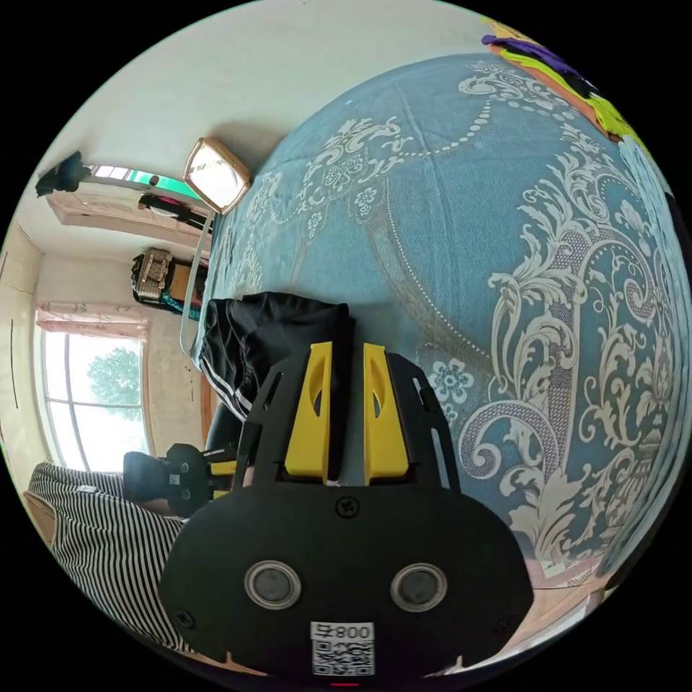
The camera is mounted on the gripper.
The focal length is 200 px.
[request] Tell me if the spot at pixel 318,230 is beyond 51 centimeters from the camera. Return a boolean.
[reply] false
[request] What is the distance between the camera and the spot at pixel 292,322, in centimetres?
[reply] 24.2 centimeters from the camera.
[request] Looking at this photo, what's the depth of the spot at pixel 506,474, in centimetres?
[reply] Depth: 10.4 centimeters.
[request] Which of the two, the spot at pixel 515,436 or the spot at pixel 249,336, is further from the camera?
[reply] The more distant is the spot at pixel 249,336.
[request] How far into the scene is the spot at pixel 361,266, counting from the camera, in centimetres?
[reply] Approximately 21.3 centimeters.
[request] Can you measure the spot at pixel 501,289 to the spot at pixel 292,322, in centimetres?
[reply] Close to 21.9 centimeters.
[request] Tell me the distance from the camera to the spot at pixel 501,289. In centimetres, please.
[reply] It's roughly 12.2 centimeters from the lens.
